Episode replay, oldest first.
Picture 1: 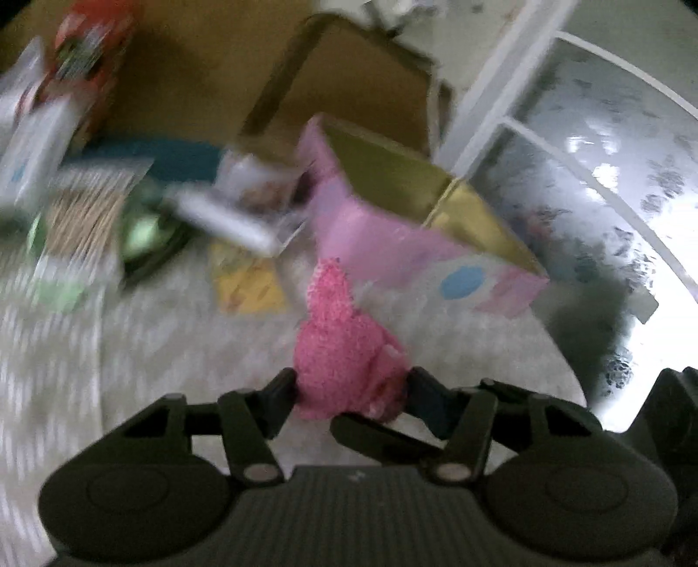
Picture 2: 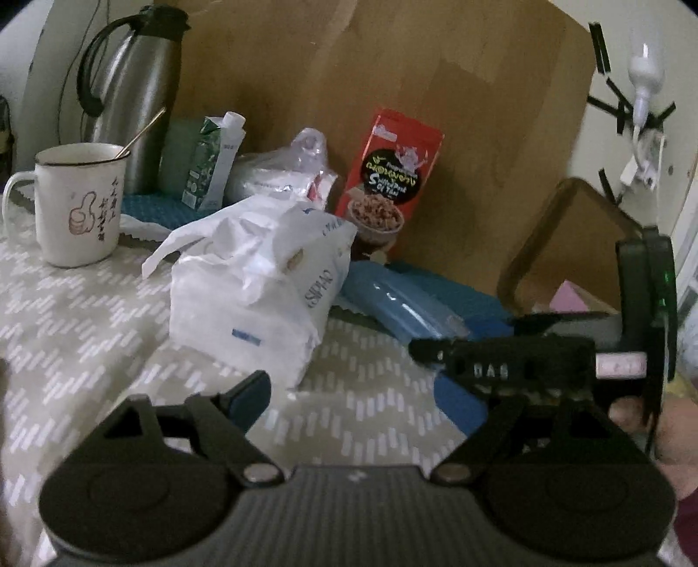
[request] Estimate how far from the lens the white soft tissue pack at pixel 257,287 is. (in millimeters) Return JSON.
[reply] {"result_mm": 148}
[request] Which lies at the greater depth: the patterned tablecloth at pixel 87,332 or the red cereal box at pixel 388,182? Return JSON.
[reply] {"result": "red cereal box"}
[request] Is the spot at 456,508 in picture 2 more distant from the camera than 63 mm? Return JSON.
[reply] {"result": false}
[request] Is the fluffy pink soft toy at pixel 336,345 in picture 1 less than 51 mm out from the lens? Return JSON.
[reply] {"result": false}
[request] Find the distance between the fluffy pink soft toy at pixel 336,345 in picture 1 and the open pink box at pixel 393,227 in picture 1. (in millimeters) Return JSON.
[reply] {"result_mm": 139}
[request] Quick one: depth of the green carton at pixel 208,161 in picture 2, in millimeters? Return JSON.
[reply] {"result_mm": 331}
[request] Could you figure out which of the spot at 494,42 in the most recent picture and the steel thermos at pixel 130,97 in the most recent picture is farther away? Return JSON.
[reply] {"result": "spot at 494,42 in the most recent picture"}
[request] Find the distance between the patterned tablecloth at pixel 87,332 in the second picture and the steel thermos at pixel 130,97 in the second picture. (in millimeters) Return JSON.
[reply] {"result_mm": 310}
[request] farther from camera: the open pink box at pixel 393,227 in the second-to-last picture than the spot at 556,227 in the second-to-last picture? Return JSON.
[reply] {"result": false}
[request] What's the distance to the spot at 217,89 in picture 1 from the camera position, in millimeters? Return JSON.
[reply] {"result_mm": 362}
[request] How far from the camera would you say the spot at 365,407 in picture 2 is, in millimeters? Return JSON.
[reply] {"result_mm": 184}
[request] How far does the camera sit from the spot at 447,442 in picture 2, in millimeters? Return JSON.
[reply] {"result_mm": 179}
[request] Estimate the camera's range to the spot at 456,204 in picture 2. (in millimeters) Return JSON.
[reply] {"result_mm": 466}
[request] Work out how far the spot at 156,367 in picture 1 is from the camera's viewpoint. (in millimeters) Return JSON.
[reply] {"result_mm": 142}
